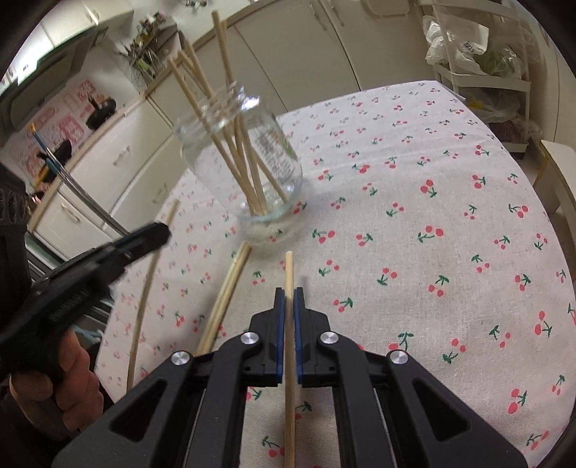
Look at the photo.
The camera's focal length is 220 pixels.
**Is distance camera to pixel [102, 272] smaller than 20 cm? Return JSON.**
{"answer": true}

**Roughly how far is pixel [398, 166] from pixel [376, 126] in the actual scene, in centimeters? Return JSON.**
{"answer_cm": 8.2}

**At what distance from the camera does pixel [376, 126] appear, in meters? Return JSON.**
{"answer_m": 0.218}

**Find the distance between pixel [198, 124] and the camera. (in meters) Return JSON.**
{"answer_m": 0.132}

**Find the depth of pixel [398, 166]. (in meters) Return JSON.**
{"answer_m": 0.170}

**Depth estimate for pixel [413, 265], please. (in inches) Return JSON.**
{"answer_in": 4.7}

